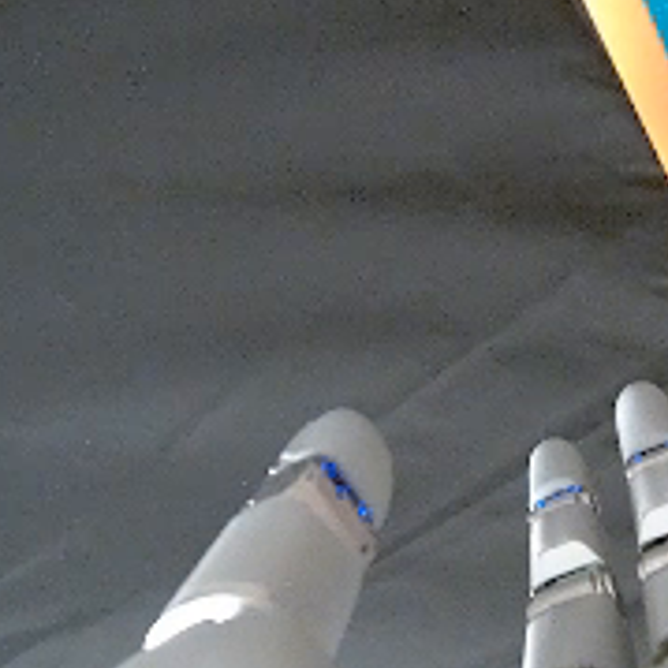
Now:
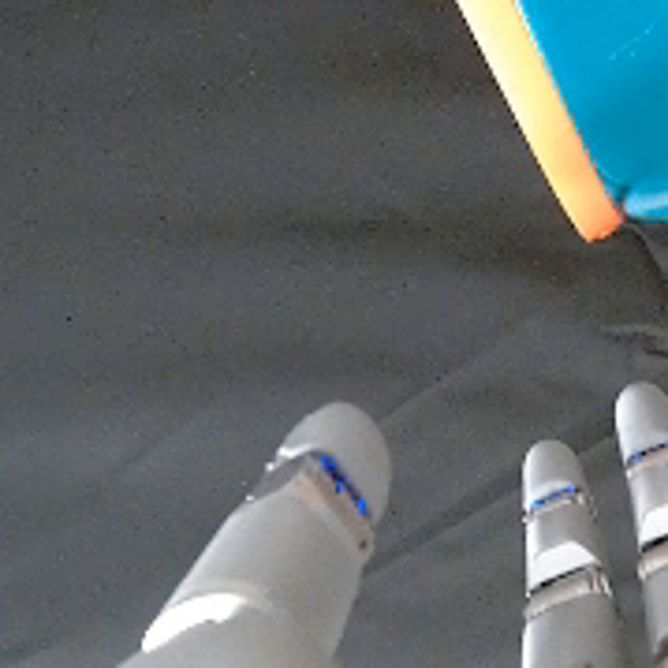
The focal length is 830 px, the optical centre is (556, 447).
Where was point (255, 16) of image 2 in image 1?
out of view
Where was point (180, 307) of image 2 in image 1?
[224, 276]
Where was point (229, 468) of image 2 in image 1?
[276, 437]
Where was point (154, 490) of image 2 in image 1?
[207, 459]
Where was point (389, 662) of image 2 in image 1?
[441, 620]
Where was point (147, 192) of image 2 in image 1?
[185, 161]
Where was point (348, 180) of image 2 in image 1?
[386, 141]
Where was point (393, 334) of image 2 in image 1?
[438, 295]
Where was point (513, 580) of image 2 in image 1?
hidden
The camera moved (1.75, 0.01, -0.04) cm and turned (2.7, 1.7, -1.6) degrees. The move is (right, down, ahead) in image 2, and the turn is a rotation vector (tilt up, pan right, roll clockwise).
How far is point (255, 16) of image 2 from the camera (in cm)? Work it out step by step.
Match in image 1: out of view, so can't triangulate
Estimated depth ≈ 70.0 cm
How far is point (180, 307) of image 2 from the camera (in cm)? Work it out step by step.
Match in image 1: (224, 276)
Lens distortion: small, but non-square pixels can throw off triangulation
Estimated depth ≈ 65.5 cm
